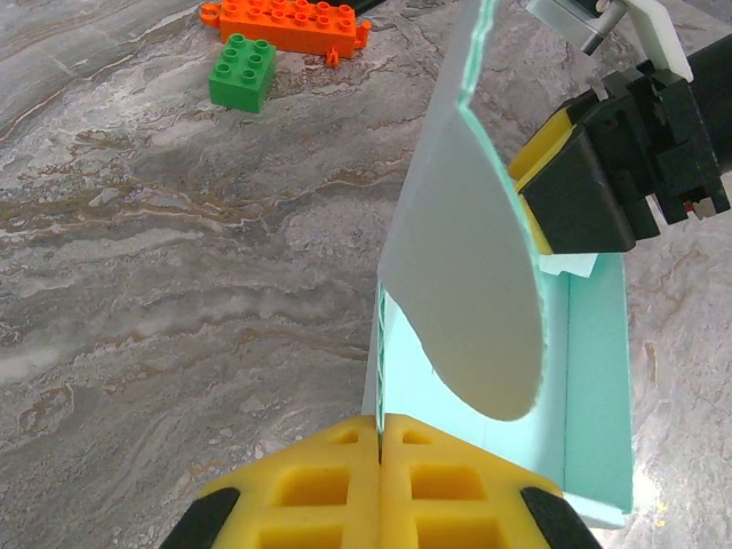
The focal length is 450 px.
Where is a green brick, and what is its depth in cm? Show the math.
Position in the image: (240, 80)
Edges: (216, 66), (271, 80)
Span in the image = sqrt((271 - 216)**2 + (80 - 66)**2) = 57 px
Real span ~ 3.6 cm
Distance from the camera = focal length * real span / span in the image = 450 * 3.6 / 57 = 28.4 cm
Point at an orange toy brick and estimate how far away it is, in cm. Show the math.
Position in the image: (295, 25)
Edges: (201, 19), (367, 39)
Span in the image = sqrt((367 - 201)**2 + (39 - 19)**2) = 167 px
Real span ~ 12.0 cm
Distance from the camera = focal length * real span / span in the image = 450 * 12.0 / 167 = 32.3 cm
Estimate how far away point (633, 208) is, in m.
0.198
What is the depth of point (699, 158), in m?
0.174
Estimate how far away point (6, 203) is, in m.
0.232
